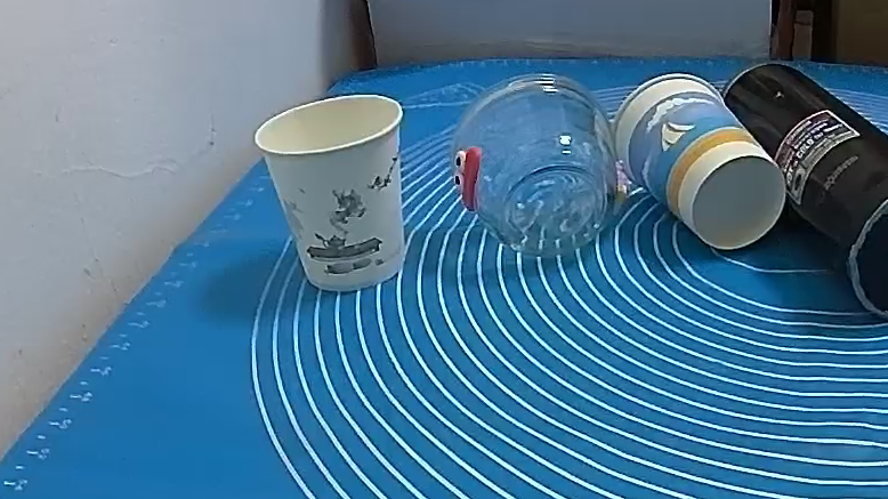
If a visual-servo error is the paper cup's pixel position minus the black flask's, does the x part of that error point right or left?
left
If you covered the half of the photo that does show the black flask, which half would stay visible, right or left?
left
